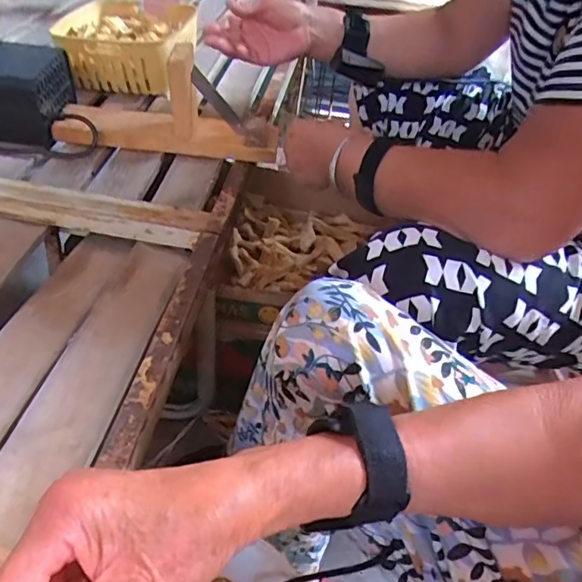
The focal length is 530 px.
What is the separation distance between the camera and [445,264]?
1.397 feet

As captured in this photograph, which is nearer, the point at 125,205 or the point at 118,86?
the point at 125,205

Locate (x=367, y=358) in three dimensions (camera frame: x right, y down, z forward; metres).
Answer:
(0.047, 0.042, 0.332)

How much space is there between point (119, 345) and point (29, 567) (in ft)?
0.825

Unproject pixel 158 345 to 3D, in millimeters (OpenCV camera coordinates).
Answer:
(-111, 46, 434)

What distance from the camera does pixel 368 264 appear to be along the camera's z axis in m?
0.447

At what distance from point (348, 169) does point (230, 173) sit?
18.7 centimetres

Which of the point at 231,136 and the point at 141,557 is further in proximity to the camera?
the point at 231,136

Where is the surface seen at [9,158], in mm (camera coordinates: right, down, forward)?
(-341, -160, 628)

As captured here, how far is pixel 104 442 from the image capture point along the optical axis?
36.1 centimetres

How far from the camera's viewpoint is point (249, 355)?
70.4cm

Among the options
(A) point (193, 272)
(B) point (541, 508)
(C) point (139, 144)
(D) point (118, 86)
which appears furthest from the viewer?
(D) point (118, 86)

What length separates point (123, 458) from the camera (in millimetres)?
353

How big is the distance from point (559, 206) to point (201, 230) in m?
0.332

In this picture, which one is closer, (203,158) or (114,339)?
(114,339)

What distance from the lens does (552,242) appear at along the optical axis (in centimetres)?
44.4

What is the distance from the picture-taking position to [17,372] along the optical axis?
40.4 centimetres

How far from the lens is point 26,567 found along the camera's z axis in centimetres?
19.1

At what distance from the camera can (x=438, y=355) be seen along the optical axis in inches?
13.72

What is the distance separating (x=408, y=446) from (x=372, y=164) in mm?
321

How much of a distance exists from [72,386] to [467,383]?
283mm

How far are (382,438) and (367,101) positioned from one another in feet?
2.212

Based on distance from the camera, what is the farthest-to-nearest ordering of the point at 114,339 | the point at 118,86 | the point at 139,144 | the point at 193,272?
1. the point at 118,86
2. the point at 139,144
3. the point at 193,272
4. the point at 114,339
